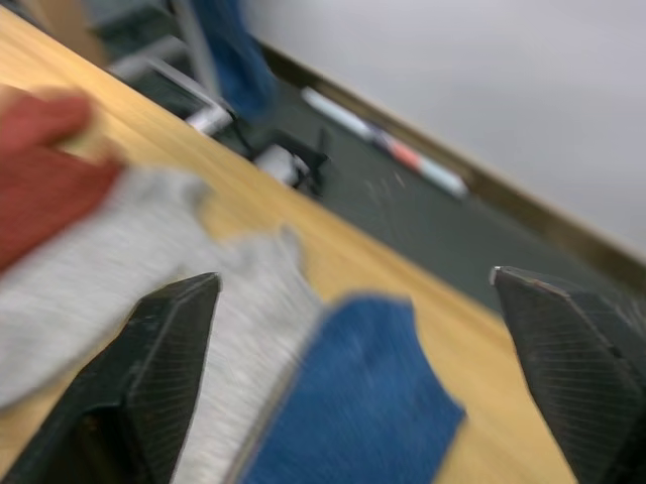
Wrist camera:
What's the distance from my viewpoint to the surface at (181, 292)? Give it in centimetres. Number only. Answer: 8.2
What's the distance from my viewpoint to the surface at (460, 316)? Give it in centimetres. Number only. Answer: 21.9
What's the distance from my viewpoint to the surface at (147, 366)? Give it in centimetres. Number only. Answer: 6.3
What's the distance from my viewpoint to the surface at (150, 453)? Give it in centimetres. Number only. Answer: 6.4
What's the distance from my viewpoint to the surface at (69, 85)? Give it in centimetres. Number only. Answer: 36.4
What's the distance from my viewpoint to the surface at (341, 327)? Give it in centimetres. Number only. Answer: 21.3
